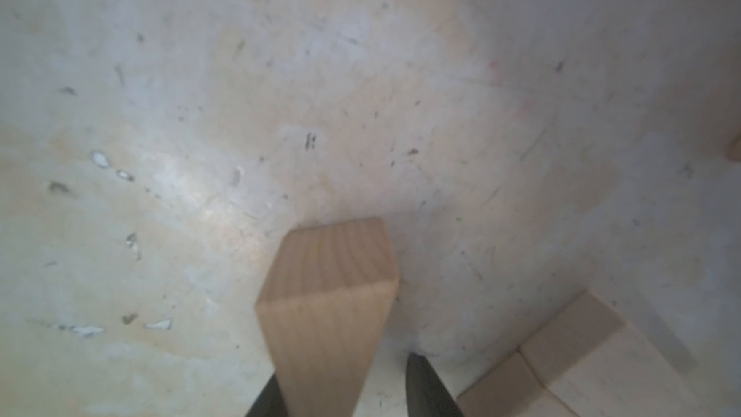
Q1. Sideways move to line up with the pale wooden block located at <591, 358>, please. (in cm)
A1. 6.4 centimeters right.

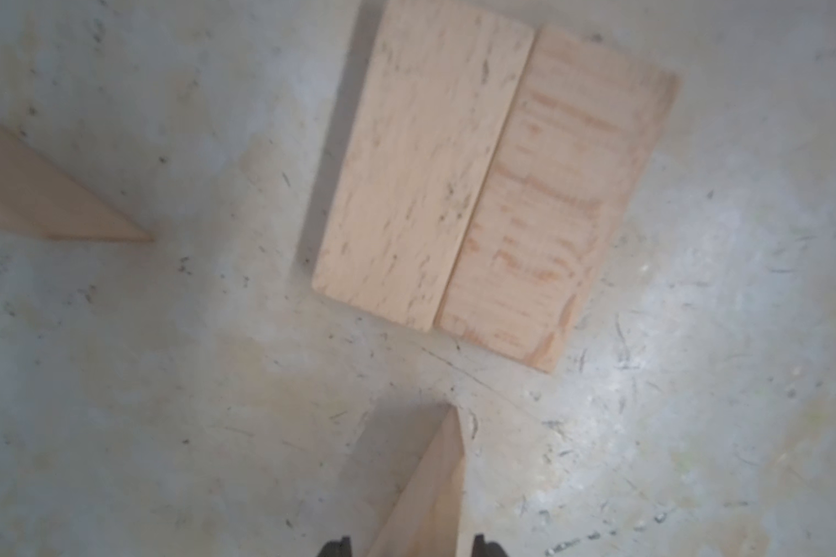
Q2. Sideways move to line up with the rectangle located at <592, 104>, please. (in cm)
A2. 3.8 centimeters right.

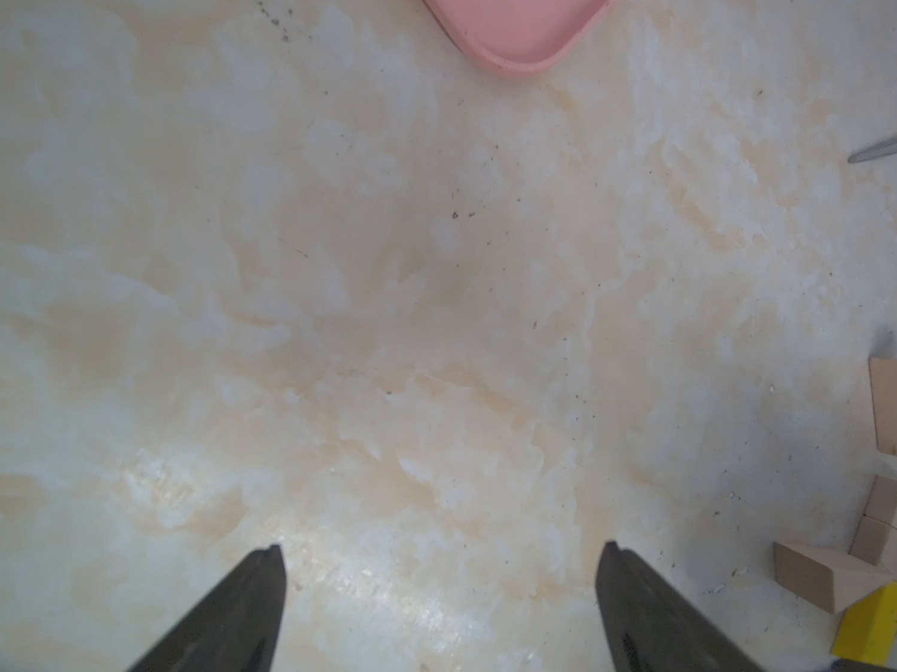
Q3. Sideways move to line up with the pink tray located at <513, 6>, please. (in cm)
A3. 3.8 centimeters right.

